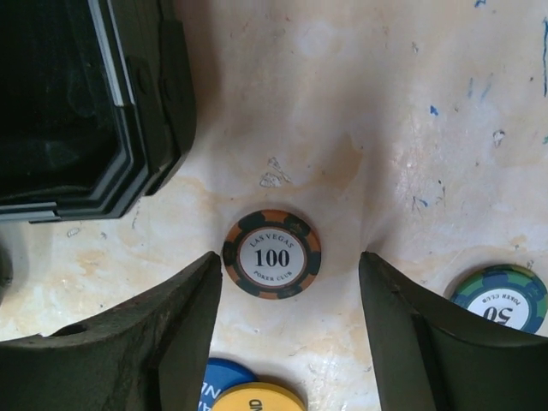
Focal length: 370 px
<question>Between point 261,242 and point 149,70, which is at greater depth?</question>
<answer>point 261,242</answer>
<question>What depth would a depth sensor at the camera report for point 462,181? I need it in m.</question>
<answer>0.134 metres</answer>
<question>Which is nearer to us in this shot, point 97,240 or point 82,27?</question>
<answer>point 82,27</answer>
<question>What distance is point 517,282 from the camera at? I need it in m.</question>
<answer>0.139 metres</answer>
